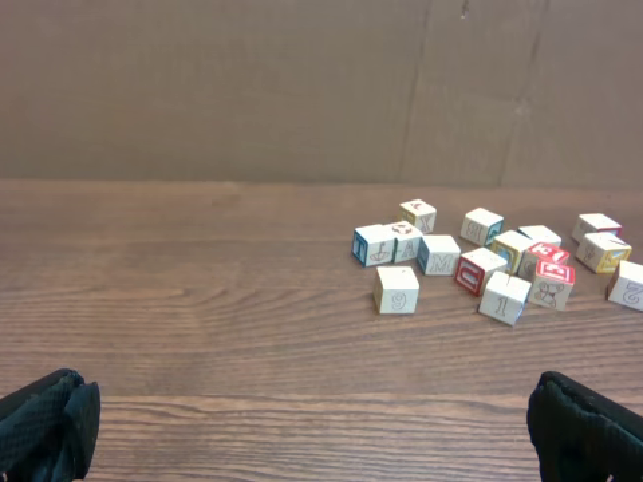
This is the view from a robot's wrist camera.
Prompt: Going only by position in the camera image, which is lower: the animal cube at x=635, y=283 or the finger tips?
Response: The finger tips.

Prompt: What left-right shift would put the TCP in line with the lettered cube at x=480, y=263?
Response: 16.2 centimetres to the right.

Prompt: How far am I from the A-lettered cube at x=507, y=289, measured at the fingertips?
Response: 31.5 centimetres.

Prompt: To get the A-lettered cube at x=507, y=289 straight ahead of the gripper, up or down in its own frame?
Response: Down.

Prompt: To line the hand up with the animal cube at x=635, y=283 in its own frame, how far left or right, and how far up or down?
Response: 29.3 centimetres to the right, 12.4 centimetres down.

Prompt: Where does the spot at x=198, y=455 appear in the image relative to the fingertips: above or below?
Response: Below.

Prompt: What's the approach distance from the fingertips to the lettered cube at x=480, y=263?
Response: 27.0 centimetres.

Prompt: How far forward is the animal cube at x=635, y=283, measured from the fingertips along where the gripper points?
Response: 25.0 centimetres.

